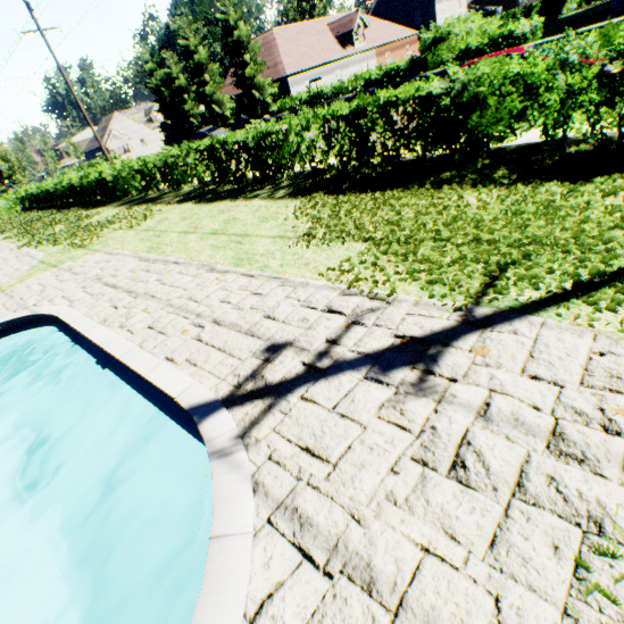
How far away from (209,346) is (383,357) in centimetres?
235

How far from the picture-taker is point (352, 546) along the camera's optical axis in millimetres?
2353

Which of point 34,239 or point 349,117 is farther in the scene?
point 34,239

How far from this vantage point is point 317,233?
7.19 meters

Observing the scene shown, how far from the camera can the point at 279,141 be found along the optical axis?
11018mm

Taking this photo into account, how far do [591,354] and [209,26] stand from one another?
49.4m

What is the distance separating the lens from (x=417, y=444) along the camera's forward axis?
2.83 m

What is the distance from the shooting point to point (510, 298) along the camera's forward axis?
401 centimetres

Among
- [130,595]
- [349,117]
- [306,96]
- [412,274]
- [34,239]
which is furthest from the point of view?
[306,96]

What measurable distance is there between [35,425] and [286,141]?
10535 millimetres

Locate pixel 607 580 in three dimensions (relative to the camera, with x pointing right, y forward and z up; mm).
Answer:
(1506, 1935, -1371)

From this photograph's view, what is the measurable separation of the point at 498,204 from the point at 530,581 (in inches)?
213

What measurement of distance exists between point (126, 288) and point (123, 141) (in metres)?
70.3

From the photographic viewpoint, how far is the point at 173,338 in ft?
17.2

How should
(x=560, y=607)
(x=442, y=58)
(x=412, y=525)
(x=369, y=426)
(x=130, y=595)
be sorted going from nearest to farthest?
(x=560, y=607) → (x=412, y=525) → (x=369, y=426) → (x=130, y=595) → (x=442, y=58)

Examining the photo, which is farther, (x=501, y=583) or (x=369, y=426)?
(x=369, y=426)

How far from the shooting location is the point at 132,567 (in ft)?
18.4

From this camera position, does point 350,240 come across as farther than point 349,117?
No

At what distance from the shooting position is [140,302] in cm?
673

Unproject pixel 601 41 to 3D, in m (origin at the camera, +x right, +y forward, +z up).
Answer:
(4.53, 5.92, 4.24)

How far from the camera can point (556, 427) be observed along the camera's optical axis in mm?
2674

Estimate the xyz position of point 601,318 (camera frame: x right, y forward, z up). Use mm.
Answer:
(2624, 3432, -61)

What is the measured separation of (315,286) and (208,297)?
195 cm
